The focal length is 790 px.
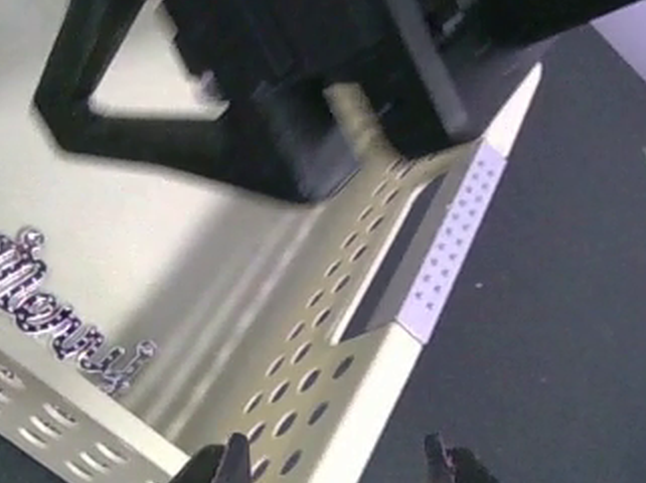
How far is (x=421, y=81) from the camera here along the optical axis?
0.110 m

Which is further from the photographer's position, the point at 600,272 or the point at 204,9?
the point at 600,272

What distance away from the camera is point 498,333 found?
0.335 meters

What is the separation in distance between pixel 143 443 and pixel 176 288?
0.113 meters

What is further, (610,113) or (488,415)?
(610,113)

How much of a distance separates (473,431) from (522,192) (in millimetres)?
128

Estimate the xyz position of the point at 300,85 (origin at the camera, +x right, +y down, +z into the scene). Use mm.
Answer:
(-4, -25, 125)

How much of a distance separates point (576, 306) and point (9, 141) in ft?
0.838

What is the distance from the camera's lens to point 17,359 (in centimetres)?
15.1

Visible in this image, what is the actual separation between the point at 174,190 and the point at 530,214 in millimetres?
180

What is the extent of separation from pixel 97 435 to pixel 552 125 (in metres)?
0.312

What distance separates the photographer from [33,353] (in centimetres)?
15.3

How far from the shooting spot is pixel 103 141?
165 millimetres

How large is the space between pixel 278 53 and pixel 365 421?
99 millimetres

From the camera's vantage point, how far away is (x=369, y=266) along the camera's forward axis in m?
0.245

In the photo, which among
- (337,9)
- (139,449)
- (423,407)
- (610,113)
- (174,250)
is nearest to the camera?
(337,9)

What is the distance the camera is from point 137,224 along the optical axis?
267 millimetres

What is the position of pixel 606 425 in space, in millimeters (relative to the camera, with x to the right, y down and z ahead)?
(125, 81, 347)

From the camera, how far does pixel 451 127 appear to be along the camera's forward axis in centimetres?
11.3

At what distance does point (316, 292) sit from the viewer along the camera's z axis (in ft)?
0.888

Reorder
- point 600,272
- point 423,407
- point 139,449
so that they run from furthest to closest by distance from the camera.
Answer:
point 600,272, point 423,407, point 139,449

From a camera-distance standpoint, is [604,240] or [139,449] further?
[604,240]

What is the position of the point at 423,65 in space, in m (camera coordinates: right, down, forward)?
(0.014, -0.025, 0.110)
